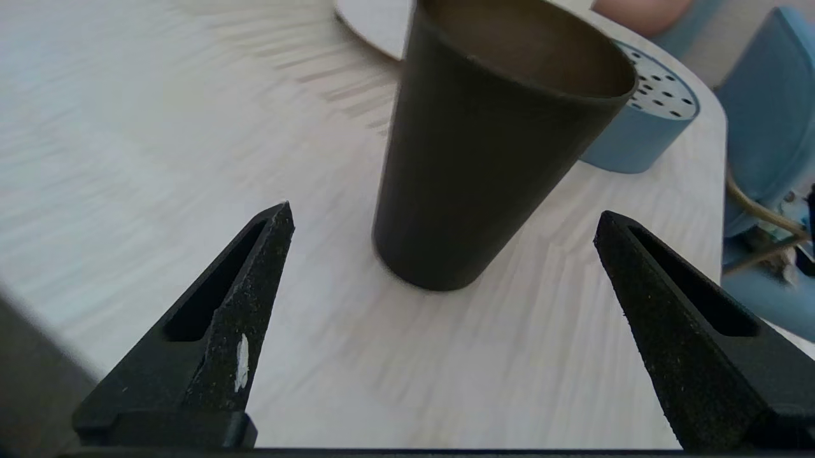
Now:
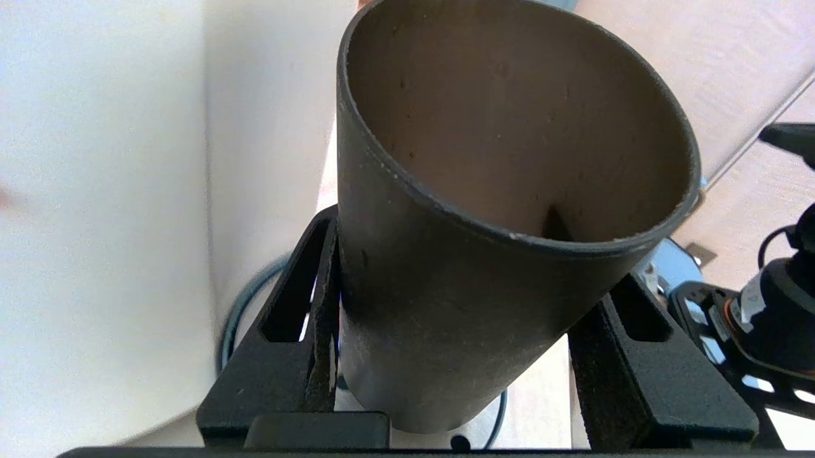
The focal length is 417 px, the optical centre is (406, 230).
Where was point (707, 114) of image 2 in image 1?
out of view
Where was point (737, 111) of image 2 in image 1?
out of view
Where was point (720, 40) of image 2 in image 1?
out of view
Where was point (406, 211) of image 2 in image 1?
on the gripper
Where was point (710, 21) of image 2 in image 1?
out of view
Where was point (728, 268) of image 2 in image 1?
out of view
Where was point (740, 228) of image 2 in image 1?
out of view
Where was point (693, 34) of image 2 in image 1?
out of view
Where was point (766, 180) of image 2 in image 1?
out of view
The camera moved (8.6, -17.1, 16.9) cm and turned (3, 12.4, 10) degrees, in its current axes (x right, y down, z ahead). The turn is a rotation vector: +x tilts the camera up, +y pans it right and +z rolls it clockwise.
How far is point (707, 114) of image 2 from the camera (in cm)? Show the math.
In image 1: out of view, so can't triangulate
Estimated depth ≈ 99.7 cm
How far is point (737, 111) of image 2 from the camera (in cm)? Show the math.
In image 1: out of view, so can't triangulate
Estimated depth ≈ 97.5 cm
